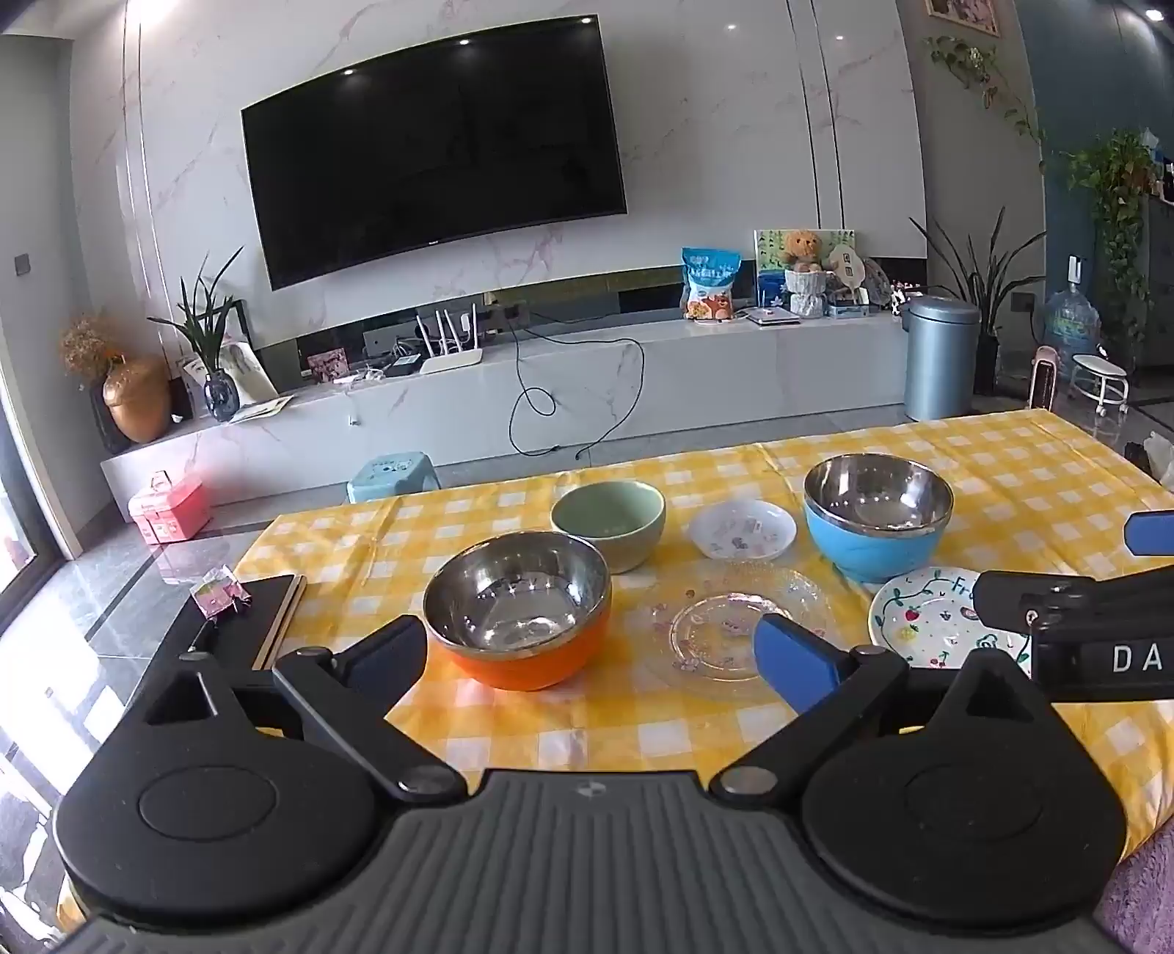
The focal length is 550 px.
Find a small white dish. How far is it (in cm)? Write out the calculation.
Pixel: (731, 528)
Opposite edges: (688, 529), (796, 529)
Span in the image = 796 - 688 = 108 px
Real span ~ 9.9 cm
Distance from the camera = focal length * real span / span in the image = 550 * 9.9 / 108 = 50.4 cm
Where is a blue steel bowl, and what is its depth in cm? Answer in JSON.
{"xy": [878, 511], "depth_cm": 41.7}
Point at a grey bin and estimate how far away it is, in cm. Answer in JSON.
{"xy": [943, 326], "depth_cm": 134.3}
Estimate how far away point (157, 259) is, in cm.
149.1
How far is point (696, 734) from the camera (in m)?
0.309
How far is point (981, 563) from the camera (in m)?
0.388
